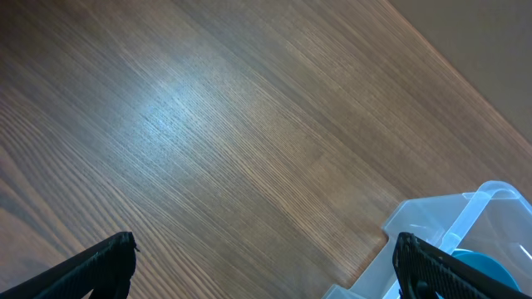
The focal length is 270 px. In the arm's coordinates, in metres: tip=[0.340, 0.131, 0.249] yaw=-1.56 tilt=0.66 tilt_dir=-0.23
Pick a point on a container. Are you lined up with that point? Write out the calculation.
Container: pixel (474, 210)
Where the gripper would land if lowered straight down: (228, 212)
Error right in the image ~ 0.230 m
Error up in the image ~ 0.008 m
Image right, in the arm's axes = (cos(yaw), sin(yaw)) = (cos(-1.56), sin(-1.56)) = (0.011, -1.000)
Image up, in the arm's axes = (-sin(yaw), cos(yaw)) = (1.000, 0.011)
Move = error right * image right + error up * image up = 0.230 * (0.011, -1.000) + 0.008 * (1.000, 0.011) = (0.011, -0.230) m
Goal = tip + move = (0.340, 0.131) + (0.011, -0.230) = (0.351, -0.099) m
Distance to move = sqrt(0.011**2 + (-0.230)**2) = 0.230 m
Lined up (within 0.02 m)? 0.230 >= 0.02, so no
